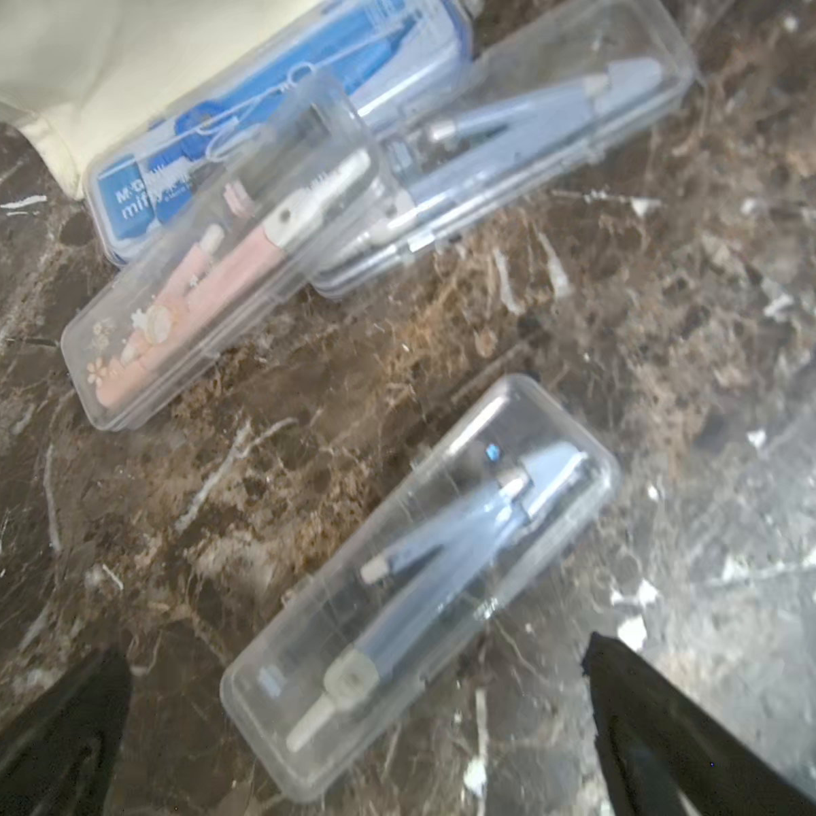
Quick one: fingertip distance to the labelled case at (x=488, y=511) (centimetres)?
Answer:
Approximately 6.0 centimetres.
